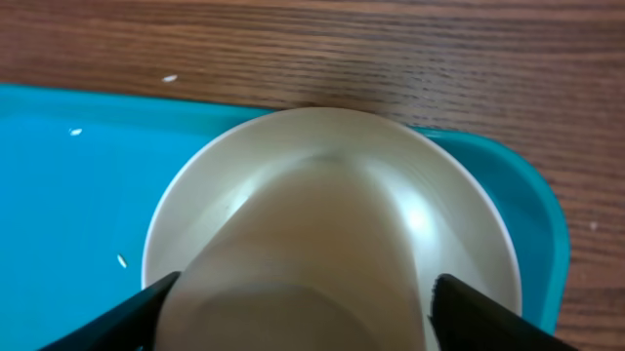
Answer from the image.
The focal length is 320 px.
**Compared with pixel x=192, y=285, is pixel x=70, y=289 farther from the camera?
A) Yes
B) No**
A)

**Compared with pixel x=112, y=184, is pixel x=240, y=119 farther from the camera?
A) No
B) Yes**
A)

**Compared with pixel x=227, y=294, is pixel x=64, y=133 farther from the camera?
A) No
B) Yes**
B)

